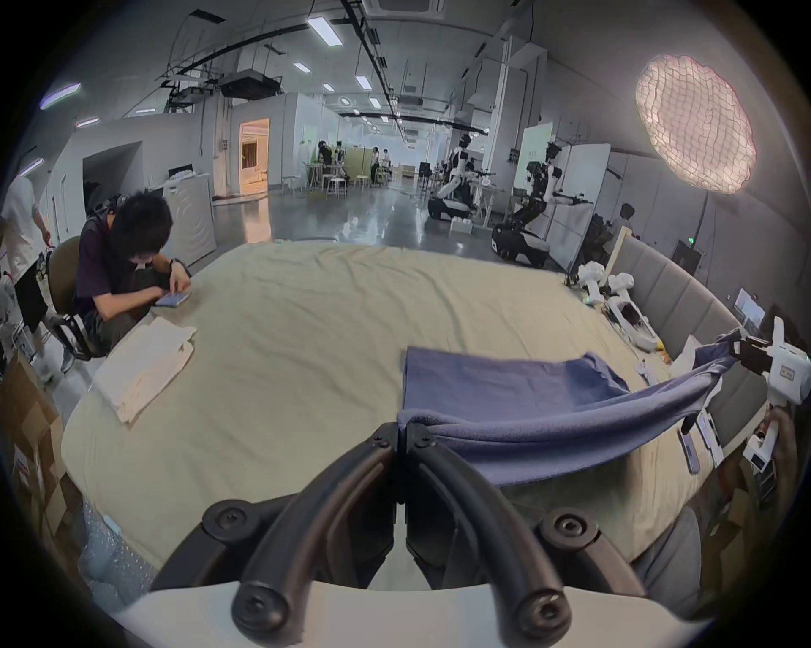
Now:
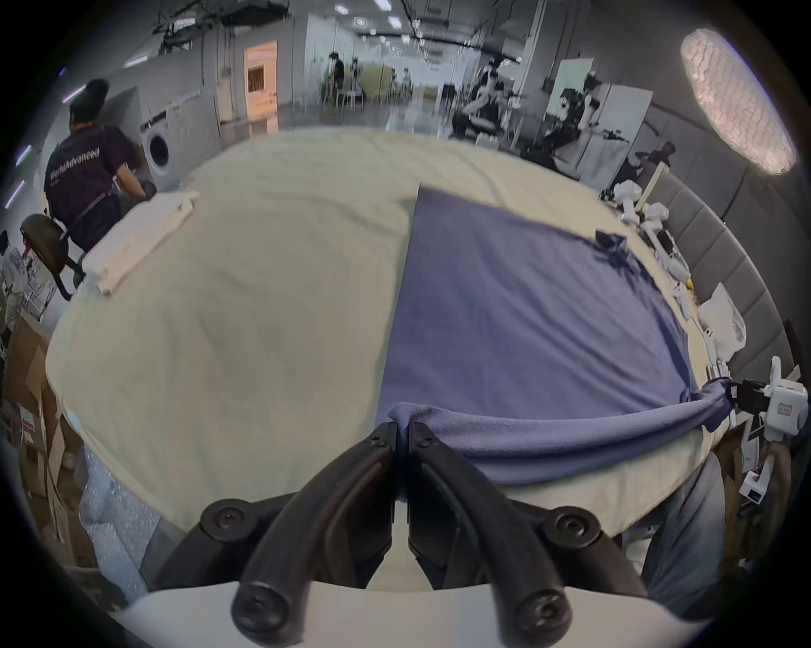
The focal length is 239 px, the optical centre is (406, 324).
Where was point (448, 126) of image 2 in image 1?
[424, 209]
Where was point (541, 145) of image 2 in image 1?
[511, 224]
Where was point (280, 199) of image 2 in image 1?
[269, 357]
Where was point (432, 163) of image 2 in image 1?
[400, 299]
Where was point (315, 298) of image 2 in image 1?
[307, 469]
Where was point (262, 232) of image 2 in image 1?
[257, 397]
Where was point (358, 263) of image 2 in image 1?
[336, 438]
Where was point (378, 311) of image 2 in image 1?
hidden
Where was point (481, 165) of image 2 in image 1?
[446, 288]
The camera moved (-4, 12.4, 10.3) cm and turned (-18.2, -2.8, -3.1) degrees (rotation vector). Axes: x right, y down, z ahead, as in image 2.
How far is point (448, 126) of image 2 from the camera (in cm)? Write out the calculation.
Match in image 1: (424, 209)
Lens distortion: too large to triangulate
Estimated depth ≈ 321.1 cm
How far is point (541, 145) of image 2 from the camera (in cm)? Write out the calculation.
Match in image 1: (511, 224)
Lens distortion: too large to triangulate
Estimated depth ≈ 183.3 cm
